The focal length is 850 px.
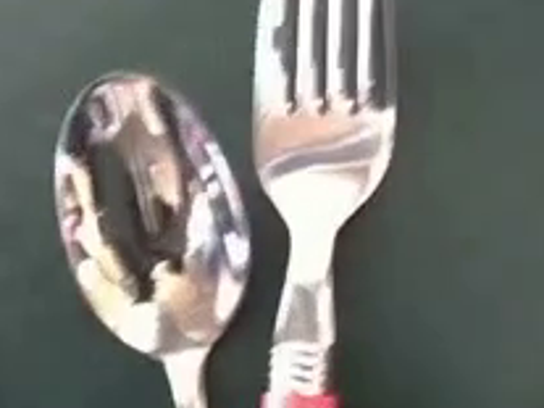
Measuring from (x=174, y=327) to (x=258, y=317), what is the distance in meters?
0.017

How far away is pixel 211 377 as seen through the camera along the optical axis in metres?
0.168

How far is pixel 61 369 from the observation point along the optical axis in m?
0.172

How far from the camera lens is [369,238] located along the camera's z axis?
170mm

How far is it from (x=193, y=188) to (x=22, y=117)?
0.045 meters

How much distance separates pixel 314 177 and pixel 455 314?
1.50 inches

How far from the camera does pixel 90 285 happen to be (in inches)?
6.65

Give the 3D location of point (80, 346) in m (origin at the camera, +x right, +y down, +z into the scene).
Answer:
(-0.040, 0.029, 0.173)

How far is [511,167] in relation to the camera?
17.0 cm

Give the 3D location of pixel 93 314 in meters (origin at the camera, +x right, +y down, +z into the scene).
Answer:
(-0.037, 0.023, 0.174)

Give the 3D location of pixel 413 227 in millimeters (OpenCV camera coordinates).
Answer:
(28, 5, 169)

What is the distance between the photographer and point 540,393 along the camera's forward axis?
0.158m

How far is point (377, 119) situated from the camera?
0.560 ft

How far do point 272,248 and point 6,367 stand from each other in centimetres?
6.1

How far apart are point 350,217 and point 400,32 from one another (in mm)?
39

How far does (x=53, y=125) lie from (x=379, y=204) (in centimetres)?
7.2

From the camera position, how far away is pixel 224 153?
0.178 metres

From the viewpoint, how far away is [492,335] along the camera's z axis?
16.2cm
